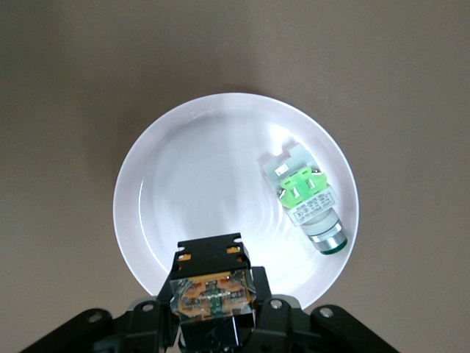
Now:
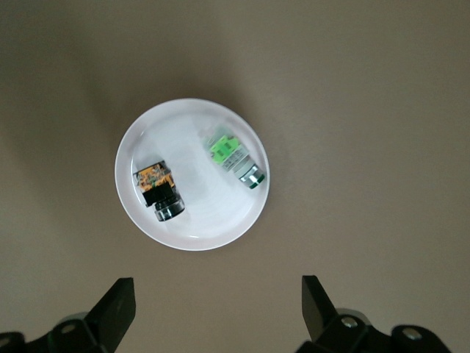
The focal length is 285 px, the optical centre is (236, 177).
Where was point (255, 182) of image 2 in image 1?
[334, 247]
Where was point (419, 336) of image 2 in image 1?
on the gripper
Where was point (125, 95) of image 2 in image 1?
[157, 64]
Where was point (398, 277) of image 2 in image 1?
out of view
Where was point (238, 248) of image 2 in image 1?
hidden
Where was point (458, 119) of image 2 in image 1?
out of view
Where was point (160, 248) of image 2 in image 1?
hidden
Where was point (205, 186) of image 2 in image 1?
[247, 231]
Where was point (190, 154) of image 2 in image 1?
[237, 178]
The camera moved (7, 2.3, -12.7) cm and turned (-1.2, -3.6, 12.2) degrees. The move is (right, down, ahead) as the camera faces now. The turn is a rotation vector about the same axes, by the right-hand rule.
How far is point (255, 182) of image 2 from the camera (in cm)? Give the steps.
Match in image 1: (334, 247)
Lens distortion: small
With the camera's turn undone = (334, 247) rotated by (1.2, 3.6, -12.2) degrees = (366, 218)
Parallax in x = 366 - 255 = 111 px
Pixels from centre = 366 - 236 = 130 px
Depth = (focal length * move right - pixels from centre * move ahead) / parallax = (285 * 7 - 130 * (-12.7)) / 111 = (1995 - (-1651)) / 111 = 3646 / 111 = 32.8 cm
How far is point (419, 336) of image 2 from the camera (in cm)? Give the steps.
Match in image 1: it moves with the camera, so can't triangulate
Estimated depth ≈ 9.3 cm
